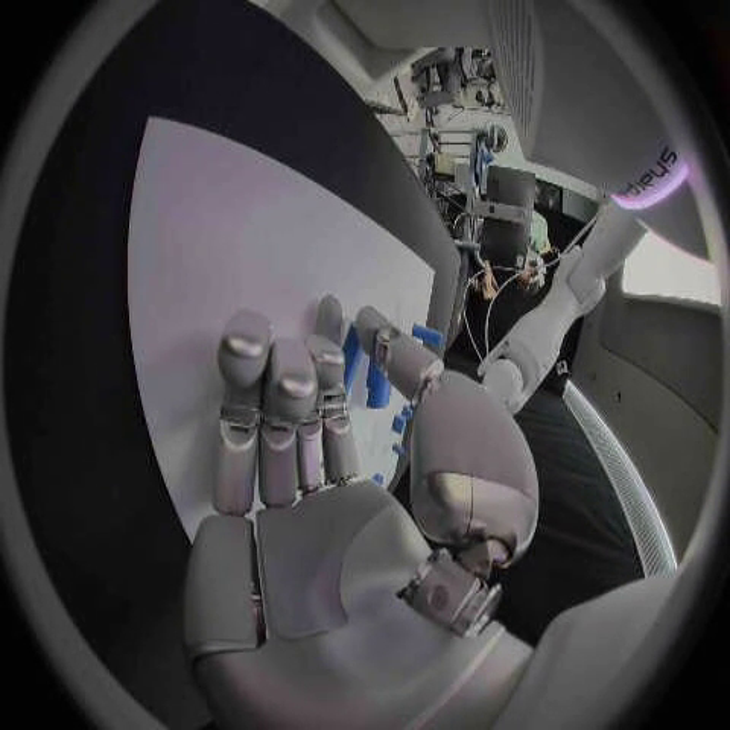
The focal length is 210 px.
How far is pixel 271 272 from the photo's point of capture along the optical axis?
95mm

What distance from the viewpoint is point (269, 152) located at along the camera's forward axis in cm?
7.4

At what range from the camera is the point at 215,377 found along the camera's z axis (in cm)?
8.1

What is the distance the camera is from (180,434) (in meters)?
0.070

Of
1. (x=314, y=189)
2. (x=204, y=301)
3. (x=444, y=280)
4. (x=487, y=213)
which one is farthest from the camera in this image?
(x=487, y=213)

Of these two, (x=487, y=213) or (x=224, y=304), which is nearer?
(x=224, y=304)

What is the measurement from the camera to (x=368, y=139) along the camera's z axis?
0.126m

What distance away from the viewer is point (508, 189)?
852mm

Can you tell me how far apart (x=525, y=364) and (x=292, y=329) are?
1.379 ft

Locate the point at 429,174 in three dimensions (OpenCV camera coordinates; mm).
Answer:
(443, -965, 1043)

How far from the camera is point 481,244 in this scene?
1.070 metres

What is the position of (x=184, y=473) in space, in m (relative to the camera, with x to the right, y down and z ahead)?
(-0.086, 0.044, 0.073)

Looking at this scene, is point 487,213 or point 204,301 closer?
point 204,301

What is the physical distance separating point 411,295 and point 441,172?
121.3 cm

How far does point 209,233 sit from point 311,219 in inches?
2.33

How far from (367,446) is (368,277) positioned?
0.165m

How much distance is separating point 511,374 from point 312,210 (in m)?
0.392

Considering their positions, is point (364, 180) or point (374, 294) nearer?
point (364, 180)

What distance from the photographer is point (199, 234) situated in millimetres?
61

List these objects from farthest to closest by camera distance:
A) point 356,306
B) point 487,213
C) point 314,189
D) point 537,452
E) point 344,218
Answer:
1. point 537,452
2. point 487,213
3. point 356,306
4. point 344,218
5. point 314,189

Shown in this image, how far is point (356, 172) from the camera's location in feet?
0.414

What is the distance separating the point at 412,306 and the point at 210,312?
9.74 inches

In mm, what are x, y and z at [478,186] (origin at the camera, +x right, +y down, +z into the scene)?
(751, -902, 983)
